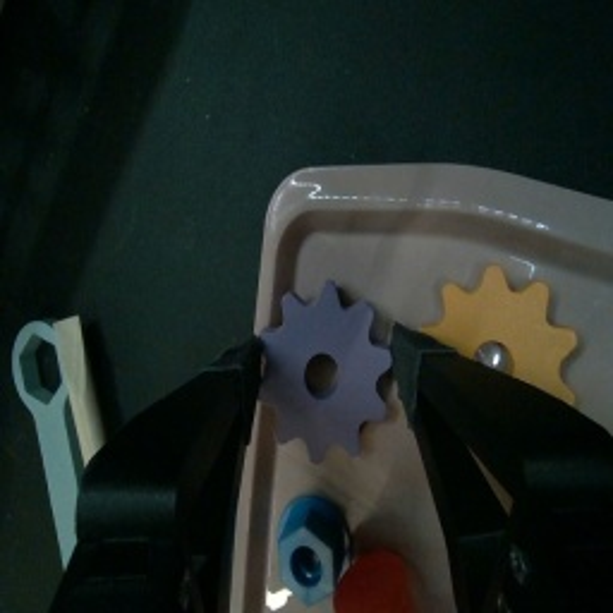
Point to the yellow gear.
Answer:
column 506, row 331
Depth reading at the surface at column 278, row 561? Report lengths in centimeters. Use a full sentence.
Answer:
Looking through the camera, the surface at column 278, row 561 is about 15.8 centimetres away.
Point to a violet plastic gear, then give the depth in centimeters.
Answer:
column 329, row 384, 15.3 centimetres
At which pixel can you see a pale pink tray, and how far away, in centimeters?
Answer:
column 405, row 204, 13.8 centimetres
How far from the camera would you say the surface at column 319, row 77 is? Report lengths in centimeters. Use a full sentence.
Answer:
The z-distance from the camera to the surface at column 319, row 77 is 15.4 centimetres.
